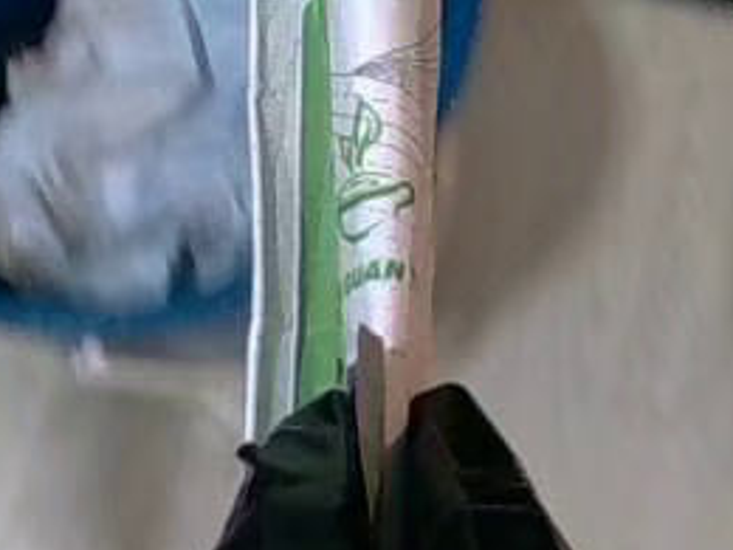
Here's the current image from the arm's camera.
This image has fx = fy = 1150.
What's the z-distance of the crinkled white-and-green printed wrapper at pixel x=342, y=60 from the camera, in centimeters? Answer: 13.2 cm
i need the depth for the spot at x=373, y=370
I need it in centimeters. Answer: 10.7 cm
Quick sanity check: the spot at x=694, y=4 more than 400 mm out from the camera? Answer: yes
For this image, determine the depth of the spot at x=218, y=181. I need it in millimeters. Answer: 612 mm
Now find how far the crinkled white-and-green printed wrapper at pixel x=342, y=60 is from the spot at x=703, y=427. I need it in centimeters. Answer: 59.2 cm
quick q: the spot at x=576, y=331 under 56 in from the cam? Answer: yes
